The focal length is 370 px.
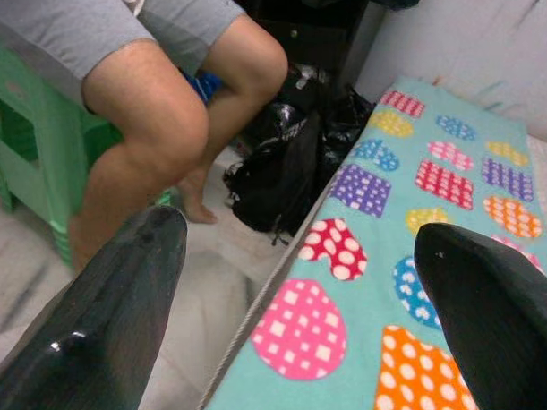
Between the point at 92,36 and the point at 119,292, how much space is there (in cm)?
55.7

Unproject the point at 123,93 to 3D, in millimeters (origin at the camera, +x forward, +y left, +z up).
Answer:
(513, 211, 156)

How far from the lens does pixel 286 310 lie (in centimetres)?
46.3

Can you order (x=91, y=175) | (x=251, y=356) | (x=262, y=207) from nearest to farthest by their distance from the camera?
(x=251, y=356), (x=91, y=175), (x=262, y=207)

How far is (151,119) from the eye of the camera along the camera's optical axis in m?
0.522

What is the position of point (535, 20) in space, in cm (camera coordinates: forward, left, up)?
(106.7, -77.7, 54.8)

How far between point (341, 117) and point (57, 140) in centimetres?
67.0

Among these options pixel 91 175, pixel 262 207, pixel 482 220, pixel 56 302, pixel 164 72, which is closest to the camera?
pixel 56 302

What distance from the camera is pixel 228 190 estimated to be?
47.33 inches

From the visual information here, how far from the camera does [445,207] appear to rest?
73.5cm

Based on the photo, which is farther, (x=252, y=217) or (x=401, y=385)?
(x=252, y=217)

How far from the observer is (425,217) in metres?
0.691

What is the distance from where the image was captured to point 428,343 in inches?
19.09

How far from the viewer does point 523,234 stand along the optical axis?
2.418 feet

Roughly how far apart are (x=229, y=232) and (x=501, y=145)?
83.5 centimetres

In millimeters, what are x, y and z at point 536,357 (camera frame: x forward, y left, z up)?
(58, -43, -25)

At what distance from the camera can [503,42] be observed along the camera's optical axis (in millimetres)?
1128

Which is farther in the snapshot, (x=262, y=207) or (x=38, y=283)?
(x=262, y=207)

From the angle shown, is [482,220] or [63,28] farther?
[482,220]

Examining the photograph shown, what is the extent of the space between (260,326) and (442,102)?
103.7 centimetres

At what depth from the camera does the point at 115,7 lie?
54.3 cm

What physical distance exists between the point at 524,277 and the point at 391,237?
1.910ft

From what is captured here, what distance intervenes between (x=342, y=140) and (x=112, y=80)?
0.612 meters
